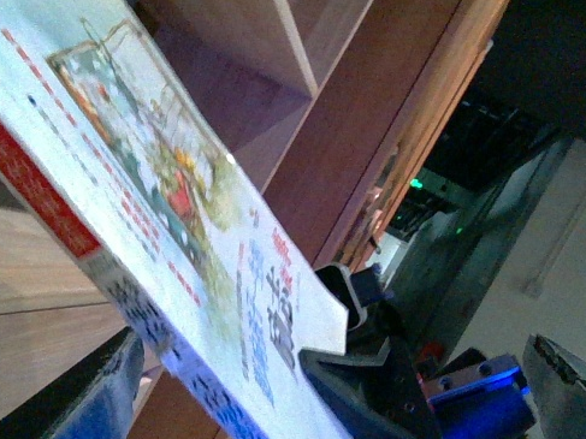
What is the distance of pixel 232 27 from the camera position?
0.57m

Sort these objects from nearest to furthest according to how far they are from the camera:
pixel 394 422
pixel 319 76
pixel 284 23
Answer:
pixel 394 422 → pixel 284 23 → pixel 319 76

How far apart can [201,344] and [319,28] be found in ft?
2.21

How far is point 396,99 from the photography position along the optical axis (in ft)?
2.58

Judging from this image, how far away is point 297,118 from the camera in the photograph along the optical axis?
0.69 metres

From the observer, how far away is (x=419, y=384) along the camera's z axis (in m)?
0.22

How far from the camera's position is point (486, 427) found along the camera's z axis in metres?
0.23

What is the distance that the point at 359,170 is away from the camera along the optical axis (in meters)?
0.79

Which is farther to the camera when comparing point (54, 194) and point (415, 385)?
point (415, 385)

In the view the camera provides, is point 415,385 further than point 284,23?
No

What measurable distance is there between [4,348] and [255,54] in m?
0.45

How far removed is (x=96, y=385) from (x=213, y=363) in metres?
0.05

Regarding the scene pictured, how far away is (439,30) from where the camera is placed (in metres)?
0.78

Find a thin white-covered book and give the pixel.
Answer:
(164,211)

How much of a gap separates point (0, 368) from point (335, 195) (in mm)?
546

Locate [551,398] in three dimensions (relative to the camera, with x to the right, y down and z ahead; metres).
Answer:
(0.050, 0.034, 0.090)

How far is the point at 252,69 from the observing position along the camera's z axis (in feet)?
2.29

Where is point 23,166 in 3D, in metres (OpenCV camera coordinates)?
(-0.059, -0.012, 0.106)
